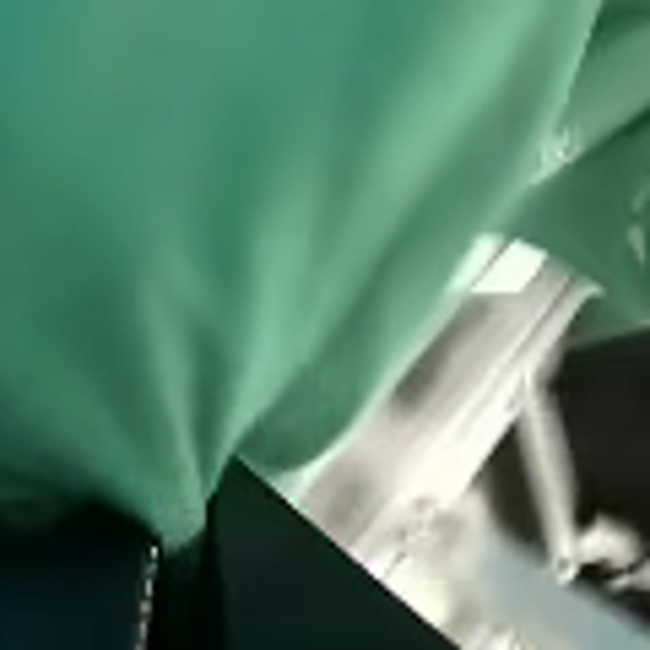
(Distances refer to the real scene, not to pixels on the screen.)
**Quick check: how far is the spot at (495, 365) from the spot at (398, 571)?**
Somewhere around 4.9 inches.

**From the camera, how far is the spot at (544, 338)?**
That's 29.1 inches.

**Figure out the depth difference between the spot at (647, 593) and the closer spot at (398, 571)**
Depth difference is 9.0 inches.

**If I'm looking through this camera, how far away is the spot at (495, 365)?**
Its depth is about 27.9 inches.

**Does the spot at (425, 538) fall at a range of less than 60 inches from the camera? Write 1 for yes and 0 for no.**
1

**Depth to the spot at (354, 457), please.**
25.3 inches from the camera.

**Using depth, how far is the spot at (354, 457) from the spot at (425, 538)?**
Close to 2.1 inches.

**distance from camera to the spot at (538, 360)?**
Approximately 29.1 inches.

